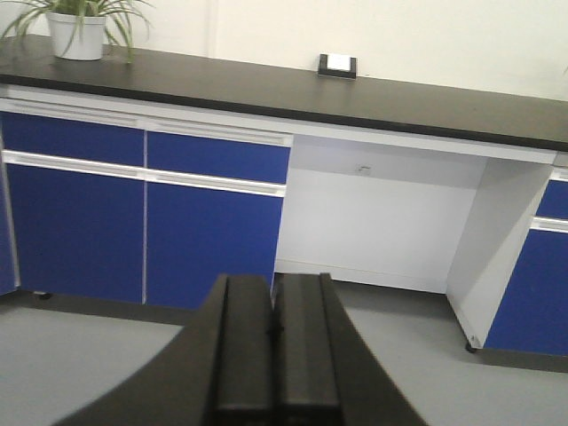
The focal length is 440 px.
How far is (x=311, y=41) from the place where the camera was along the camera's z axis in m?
1.708

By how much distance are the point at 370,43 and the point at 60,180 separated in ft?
3.965

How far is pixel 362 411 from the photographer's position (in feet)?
0.221

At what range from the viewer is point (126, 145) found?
3.913ft

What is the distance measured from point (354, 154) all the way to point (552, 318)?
30.93 inches

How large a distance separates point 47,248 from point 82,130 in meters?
0.410

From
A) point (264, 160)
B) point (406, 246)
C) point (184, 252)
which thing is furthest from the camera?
point (406, 246)

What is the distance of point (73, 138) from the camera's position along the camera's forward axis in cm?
119.4

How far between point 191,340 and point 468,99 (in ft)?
5.332

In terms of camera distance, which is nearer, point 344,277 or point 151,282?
point 151,282

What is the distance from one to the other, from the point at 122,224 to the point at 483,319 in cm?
116.4

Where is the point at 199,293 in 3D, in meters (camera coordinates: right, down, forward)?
(-0.229, 0.311, 1.369)

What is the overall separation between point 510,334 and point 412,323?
0.330m

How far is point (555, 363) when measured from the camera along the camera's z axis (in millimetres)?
1490

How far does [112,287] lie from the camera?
1.380 m

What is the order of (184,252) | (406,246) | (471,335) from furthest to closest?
(406,246)
(471,335)
(184,252)

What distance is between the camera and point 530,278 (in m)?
1.284

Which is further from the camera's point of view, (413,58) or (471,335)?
(413,58)

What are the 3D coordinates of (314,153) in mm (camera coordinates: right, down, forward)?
(148, -143, 1539)

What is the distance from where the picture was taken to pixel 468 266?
61.20 inches

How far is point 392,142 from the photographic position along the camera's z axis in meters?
1.122

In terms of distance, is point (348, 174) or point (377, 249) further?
point (377, 249)

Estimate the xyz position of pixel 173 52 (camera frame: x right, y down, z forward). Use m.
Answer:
(-0.391, -0.556, 1.737)
